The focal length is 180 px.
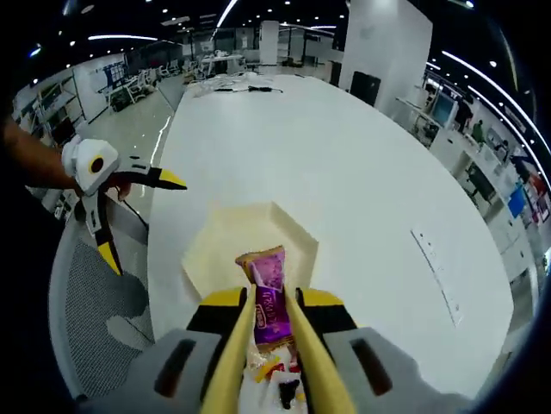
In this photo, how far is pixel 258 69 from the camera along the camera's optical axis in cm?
436.0

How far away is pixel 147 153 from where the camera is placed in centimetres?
193.4

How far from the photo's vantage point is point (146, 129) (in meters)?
2.393

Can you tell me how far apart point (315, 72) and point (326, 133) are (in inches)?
215.59

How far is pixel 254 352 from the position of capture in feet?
0.622

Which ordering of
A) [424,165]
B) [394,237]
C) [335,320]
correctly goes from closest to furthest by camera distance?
[335,320] < [394,237] < [424,165]

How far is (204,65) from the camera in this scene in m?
3.780

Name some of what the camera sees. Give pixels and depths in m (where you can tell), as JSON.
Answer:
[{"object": "loose sweets", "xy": [274, 384]}, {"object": "purple foil candy wrapper", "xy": [267, 303], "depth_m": 0.112}, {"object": "cream hexagonal tray", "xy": [216, 250], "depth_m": 0.297}]

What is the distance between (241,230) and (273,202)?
7.8 cm

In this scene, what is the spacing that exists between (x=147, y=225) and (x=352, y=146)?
63.8 cm

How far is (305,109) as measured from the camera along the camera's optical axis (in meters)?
0.727

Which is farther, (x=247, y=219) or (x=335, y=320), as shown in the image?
(x=247, y=219)

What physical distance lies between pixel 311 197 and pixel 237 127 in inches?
15.13

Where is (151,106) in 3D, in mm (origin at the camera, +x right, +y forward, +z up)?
(-2981, 3195, 2524)

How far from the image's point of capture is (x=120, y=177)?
8.20 inches

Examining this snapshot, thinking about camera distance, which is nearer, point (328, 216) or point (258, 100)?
point (328, 216)

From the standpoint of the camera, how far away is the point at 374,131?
0.658 metres

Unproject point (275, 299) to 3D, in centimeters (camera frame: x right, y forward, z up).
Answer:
(0.1, 11.4, -6.2)
